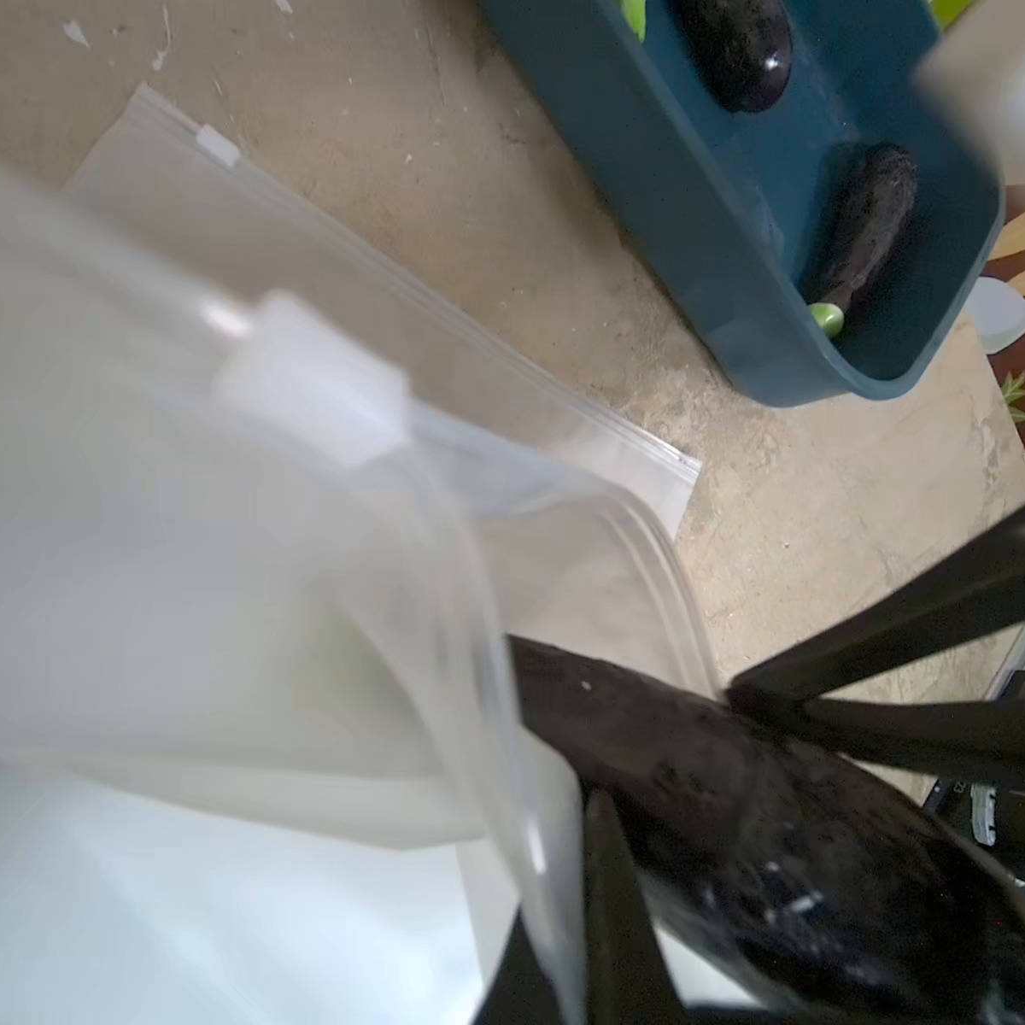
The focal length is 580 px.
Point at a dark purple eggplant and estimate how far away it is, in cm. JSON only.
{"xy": [799, 873], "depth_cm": 8.8}
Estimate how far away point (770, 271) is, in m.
0.232
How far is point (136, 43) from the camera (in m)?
0.193
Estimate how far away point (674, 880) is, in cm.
9.3
